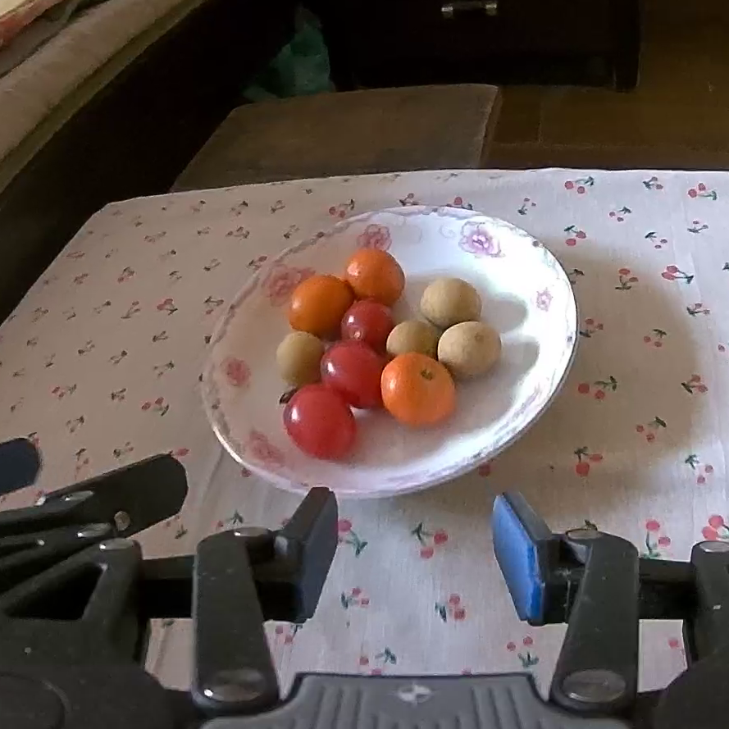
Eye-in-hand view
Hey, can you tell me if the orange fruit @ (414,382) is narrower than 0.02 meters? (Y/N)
N

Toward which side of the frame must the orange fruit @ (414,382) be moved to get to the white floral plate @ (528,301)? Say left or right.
right

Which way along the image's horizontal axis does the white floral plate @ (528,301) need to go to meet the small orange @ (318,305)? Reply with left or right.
left

